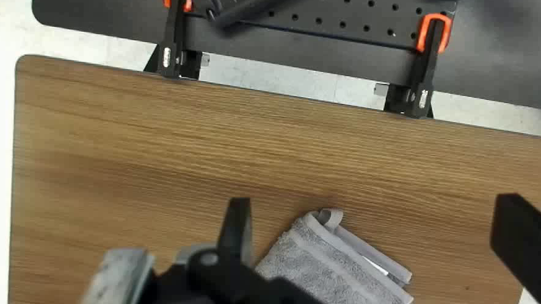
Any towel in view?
Yes
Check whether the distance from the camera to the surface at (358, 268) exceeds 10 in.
Yes
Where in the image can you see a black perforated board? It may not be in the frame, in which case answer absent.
(328, 16)
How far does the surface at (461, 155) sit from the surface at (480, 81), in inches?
~3.4 in
